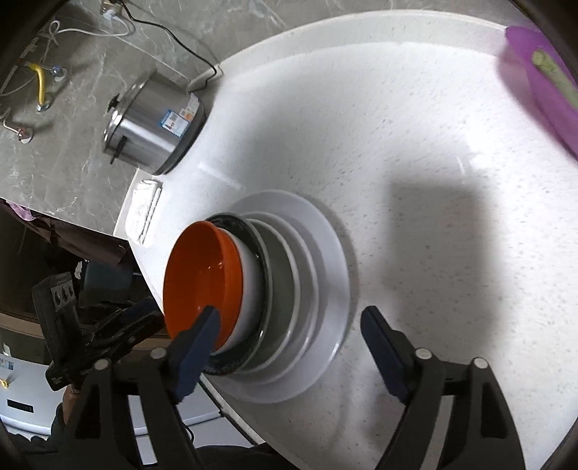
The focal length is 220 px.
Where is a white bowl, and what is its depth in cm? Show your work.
Position in the image: (284, 266)
Edges: (270, 364), (275, 228)
Size in pixels = √((275 − 270)² + (364 − 228)²) = 136 px
Physical size ≈ 11.1 cm
Depth = focal length × physical size / size in pixels = 220 × 11.1 / 136 = 18.0 cm
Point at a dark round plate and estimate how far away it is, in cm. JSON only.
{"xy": [225, 363], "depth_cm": 15.8}
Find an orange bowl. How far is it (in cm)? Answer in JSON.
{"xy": [203, 274], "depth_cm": 20.1}
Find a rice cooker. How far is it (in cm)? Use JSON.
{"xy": [155, 123], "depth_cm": 34.8}
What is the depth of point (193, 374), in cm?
7.5
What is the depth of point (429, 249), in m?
0.145
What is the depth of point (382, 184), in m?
0.178
